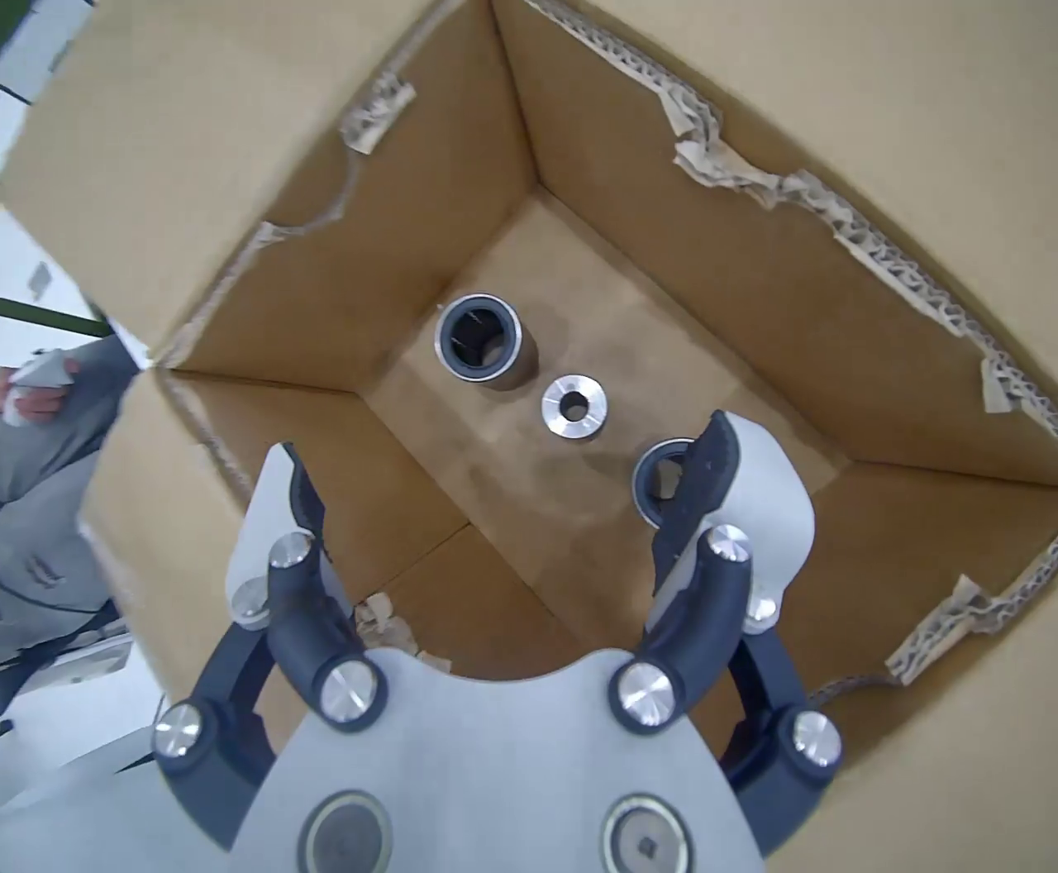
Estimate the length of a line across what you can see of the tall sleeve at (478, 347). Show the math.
True span ≈ 5.0 cm
Edge pixels: (446, 369), (520, 321)
Apparent span = √((520 - 446)² + (369 - 321)²) = 88 px
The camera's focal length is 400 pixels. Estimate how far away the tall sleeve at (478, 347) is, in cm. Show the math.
Distance from the camera = focal length · true span / apparent span = 400 · 5.0 / 88 = 22.7 cm
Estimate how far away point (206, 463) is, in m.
0.164
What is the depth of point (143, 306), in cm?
16.9
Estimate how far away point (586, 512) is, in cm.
28.0
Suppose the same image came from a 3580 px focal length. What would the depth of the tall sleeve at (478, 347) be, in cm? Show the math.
Distance from the camera = focal length · true span / apparent span = 3580 · 5.0 / 88 = 203.4 cm
